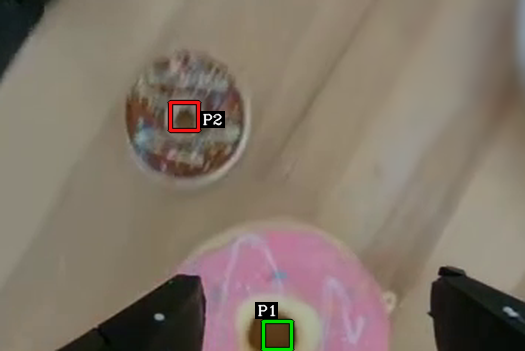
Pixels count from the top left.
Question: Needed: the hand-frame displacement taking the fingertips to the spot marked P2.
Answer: Left 4.2 centimeters, up 2.4 centimeters and forward 7.9 centimeters.

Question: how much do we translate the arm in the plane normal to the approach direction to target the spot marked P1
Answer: Left 0.8 centimeters and down 5.0 centimeters.

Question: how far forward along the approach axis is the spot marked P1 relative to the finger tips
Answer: Roughly 5.1 centimeters.

